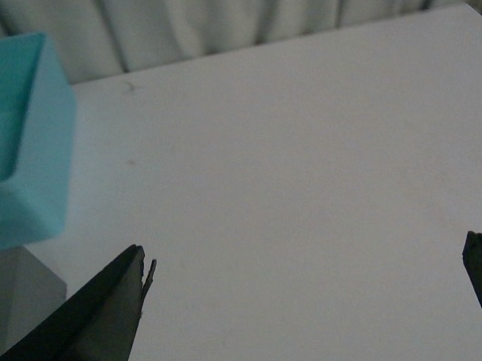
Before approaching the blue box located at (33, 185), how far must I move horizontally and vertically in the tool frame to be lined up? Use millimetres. 209 millimetres left, then 127 millimetres down
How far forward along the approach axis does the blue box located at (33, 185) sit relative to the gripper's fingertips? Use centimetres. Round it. 22 centimetres
